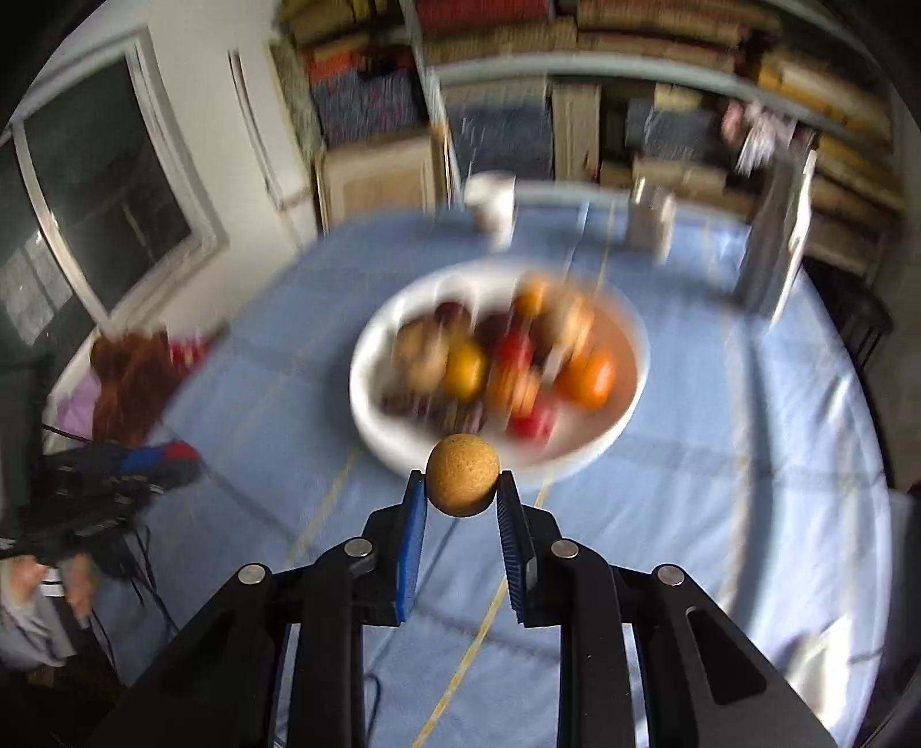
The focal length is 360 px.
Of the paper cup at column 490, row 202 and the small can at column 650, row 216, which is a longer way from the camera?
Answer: paper cup
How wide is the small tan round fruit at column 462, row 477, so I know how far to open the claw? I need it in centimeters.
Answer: 2.4
